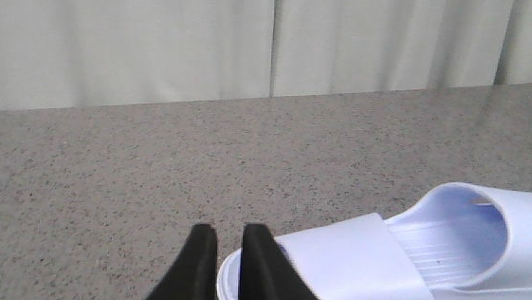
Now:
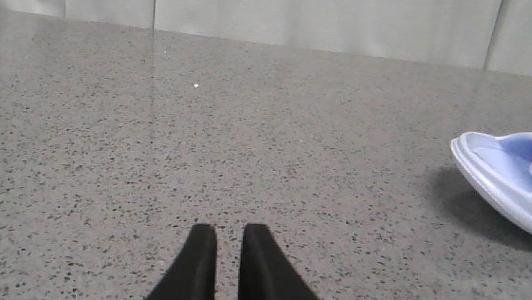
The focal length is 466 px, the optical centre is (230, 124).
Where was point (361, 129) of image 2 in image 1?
[151, 231]
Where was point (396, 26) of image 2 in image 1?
[185, 69]
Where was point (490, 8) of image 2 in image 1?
[265, 41]
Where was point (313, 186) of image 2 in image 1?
out of view
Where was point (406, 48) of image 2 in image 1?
[198, 88]
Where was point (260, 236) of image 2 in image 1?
on the gripper
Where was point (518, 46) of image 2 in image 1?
[294, 70]
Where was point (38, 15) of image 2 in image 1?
out of view
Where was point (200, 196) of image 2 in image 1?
out of view
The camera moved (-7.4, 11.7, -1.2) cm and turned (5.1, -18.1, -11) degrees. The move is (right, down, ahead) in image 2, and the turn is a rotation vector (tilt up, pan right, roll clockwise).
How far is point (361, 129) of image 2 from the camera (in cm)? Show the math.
Same point in image 1: (151, 231)
Lens distortion: small
Without the rotation = (151, 231) rotated by (-5.1, 18.1, 11) degrees = (275, 271)
Disparity in y = 271 - 129 = 142 px
Pixels from centre = 271 - 124 = 147 px
Depth = (focal length * move down - pixels from centre * move ahead) / disparity = (466 * 11.7 - 147 * (-1.2)) / 142 = (5452.2 - (-176.4)) / 142 = 5628.6 / 142 = 39.6 cm
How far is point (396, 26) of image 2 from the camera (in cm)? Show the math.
Same point in image 1: (185, 69)
Lens distortion: small
Without the rotation = (185, 69) rotated by (-5.1, 18.1, 11) degrees = (341, 117)
Disparity in y = 117 - 26 = 91 px
Pixels from centre = 117 - 124 = -7 px
Depth = (focal length * move down - pixels from centre * move ahead) / disparity = (466 * 11.7 - (-7) * (-1.2)) / 91 = (5452.2 - 8.4) / 91 = 5443.8 / 91 = 59.8 cm
